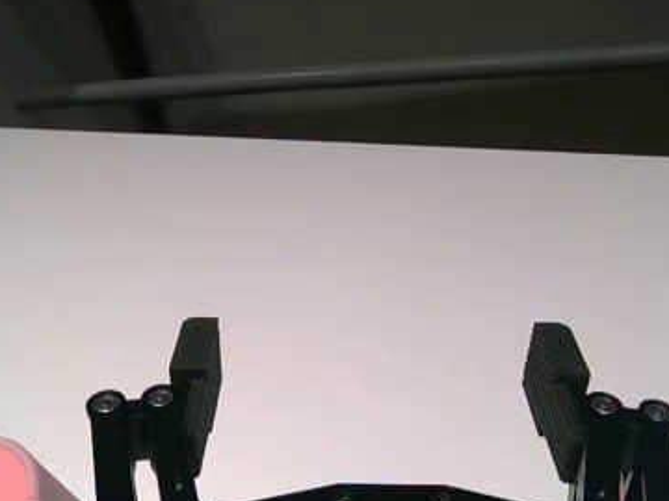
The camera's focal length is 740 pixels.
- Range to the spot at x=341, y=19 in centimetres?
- 90.3 cm.
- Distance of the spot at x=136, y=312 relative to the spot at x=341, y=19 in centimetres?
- 63.1 cm.
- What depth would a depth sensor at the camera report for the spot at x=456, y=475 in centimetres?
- 27.8 cm.
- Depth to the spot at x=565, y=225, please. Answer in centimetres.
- 36.5 cm.
